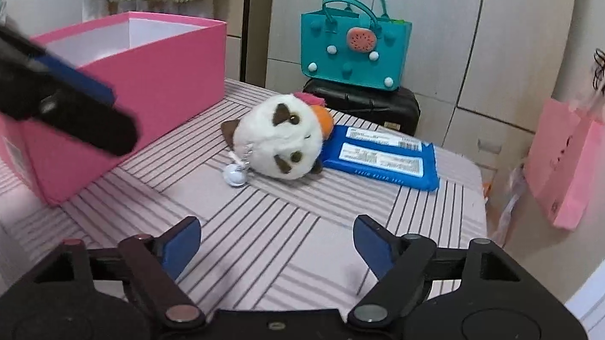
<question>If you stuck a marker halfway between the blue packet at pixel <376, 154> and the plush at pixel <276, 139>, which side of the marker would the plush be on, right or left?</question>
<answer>Left.</answer>
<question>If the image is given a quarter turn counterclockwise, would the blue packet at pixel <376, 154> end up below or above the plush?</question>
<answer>Above.</answer>
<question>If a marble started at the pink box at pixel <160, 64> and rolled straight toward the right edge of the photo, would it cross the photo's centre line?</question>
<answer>Yes.</answer>
